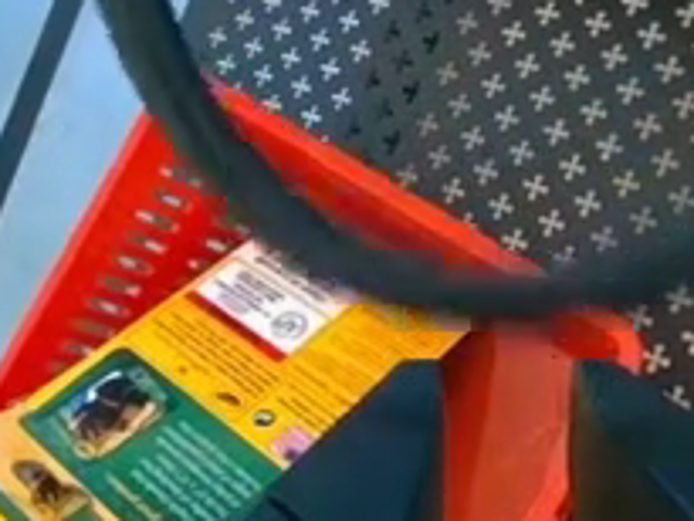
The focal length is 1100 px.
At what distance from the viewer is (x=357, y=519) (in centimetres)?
7.2

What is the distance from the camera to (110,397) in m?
0.28

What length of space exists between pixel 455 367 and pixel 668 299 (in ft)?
0.20

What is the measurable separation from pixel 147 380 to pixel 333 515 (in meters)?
0.22

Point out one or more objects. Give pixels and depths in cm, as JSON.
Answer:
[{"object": "black shelf", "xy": [665, 140], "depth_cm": 28.2}, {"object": "red bin", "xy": [506, 448], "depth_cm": 28.7}]

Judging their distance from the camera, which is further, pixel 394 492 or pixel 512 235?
pixel 512 235

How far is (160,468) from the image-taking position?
26.9 cm

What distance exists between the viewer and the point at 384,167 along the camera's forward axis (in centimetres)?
32.6

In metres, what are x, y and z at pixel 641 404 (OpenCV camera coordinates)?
(0.025, 0.012, 0.094)

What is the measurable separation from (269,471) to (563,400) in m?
0.08

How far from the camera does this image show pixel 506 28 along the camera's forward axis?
314mm

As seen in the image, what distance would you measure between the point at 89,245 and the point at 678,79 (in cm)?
16.6

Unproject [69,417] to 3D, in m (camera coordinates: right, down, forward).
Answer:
(-0.070, 0.039, 0.281)

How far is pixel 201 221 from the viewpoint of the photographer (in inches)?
12.67

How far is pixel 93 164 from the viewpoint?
177.8 cm

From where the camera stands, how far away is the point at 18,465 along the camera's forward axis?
0.27 m
